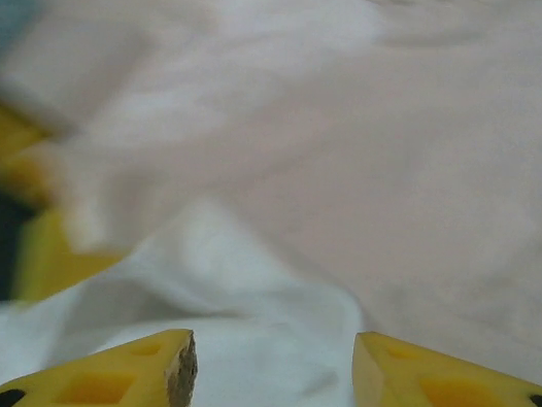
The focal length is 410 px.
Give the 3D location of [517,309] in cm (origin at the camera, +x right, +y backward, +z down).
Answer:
(15.5, -25.2, 6.7)

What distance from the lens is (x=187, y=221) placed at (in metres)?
0.331

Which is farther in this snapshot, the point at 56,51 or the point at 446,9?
the point at 56,51

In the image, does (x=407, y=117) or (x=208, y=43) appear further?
(x=208, y=43)

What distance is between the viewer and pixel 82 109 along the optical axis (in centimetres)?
43.5

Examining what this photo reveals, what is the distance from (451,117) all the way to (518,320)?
0.568 feet

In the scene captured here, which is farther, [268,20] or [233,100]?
[268,20]

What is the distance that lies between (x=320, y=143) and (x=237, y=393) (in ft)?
0.682

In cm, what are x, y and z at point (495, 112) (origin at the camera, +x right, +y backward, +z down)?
(18.8, -33.8, -7.6)

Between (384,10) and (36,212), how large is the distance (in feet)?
1.413

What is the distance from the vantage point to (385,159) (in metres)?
0.331

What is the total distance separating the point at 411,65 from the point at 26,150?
0.352 meters

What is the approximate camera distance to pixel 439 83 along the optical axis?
366mm

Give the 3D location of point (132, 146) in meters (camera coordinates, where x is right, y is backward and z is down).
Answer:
(-0.134, -0.390, -0.055)

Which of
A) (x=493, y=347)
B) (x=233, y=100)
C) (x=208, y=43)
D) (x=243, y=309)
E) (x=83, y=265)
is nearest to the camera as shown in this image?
(x=83, y=265)

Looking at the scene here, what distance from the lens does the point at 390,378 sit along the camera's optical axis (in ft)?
0.227

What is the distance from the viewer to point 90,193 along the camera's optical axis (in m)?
0.368

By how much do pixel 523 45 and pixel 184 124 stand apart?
1.071 feet

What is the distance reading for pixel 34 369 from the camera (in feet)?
0.932

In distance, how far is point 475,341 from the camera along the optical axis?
246 mm

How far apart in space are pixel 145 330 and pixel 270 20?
14.17 inches

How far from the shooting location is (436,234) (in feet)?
0.947

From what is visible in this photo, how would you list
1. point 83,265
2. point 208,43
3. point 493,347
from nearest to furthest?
point 83,265
point 493,347
point 208,43
